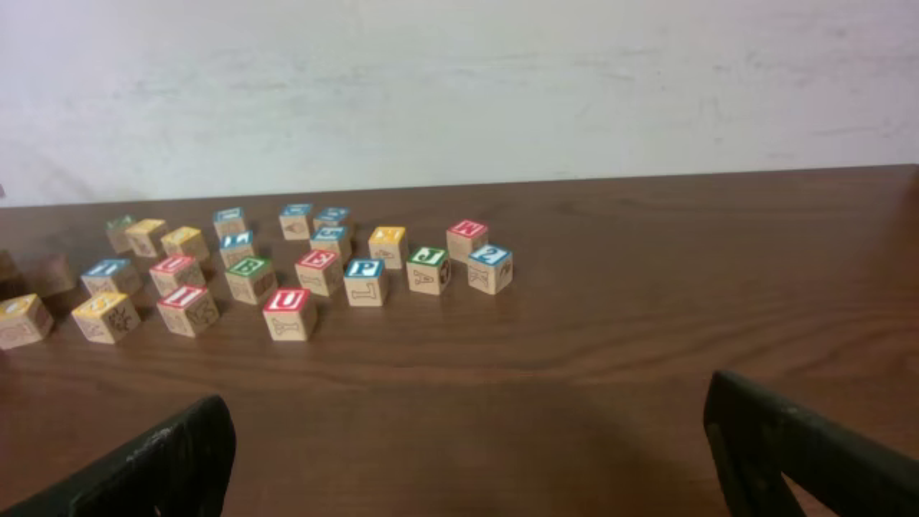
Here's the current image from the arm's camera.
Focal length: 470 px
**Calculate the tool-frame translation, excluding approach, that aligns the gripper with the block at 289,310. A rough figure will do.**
Left: 13 cm, down: 12 cm

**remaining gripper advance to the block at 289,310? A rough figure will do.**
Roughly 24 cm

